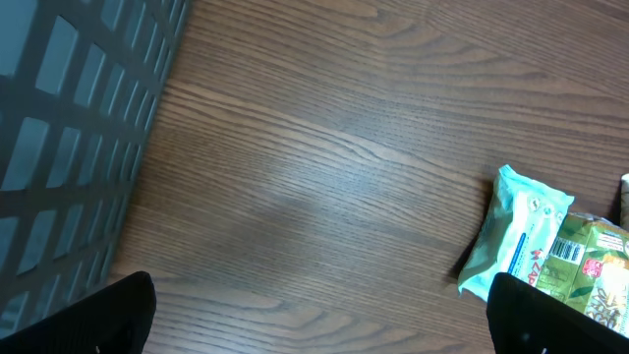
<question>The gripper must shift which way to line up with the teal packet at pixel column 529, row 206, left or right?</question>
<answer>Right!</answer>
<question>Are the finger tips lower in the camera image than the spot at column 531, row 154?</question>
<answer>Yes.</answer>
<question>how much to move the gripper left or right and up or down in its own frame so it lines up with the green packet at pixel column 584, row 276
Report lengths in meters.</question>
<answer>The alignment correction needed for the green packet at pixel column 584, row 276 in gripper coordinates is 0.248 m right and 0.138 m down.</answer>
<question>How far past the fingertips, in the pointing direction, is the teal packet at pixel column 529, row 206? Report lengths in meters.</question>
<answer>It's 0.172 m.</answer>
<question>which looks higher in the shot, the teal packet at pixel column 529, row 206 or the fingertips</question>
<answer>The teal packet at pixel column 529, row 206 is higher in the shot.</answer>
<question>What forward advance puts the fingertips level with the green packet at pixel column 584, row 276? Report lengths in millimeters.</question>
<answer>Something like 152 mm.</answer>
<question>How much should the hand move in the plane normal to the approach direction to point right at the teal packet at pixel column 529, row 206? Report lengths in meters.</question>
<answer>To center the teal packet at pixel column 529, row 206 on the tool axis, the gripper moves 0.190 m right and 0.074 m down.</answer>
